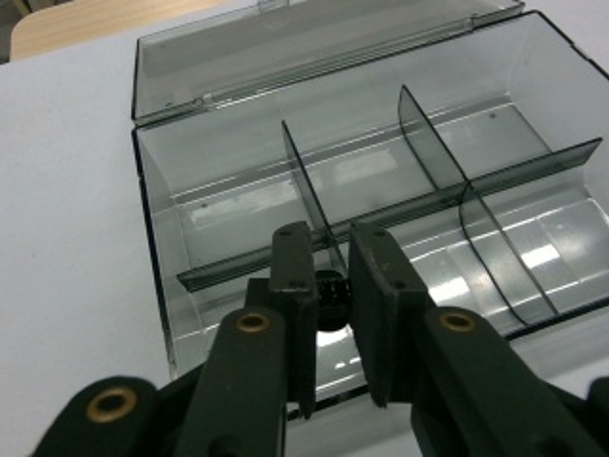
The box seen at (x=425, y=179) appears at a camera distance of 7.7 in.
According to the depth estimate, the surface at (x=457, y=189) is 6.6 in from the camera.
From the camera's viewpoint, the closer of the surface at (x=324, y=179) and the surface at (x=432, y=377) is the surface at (x=432, y=377).
